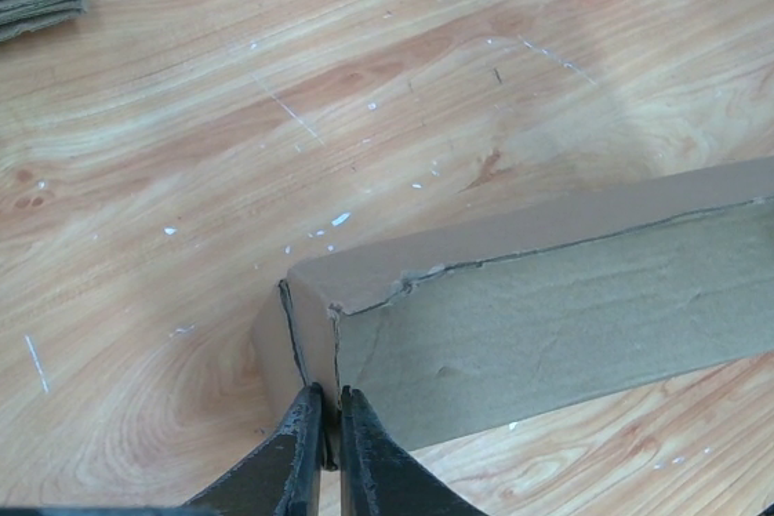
### If the jaws kept going straight ahead, would they pass within 30 mm of the box at x=491, y=319?
no

### Estimate the distance between the camera and the box at x=491, y=319.
170 mm

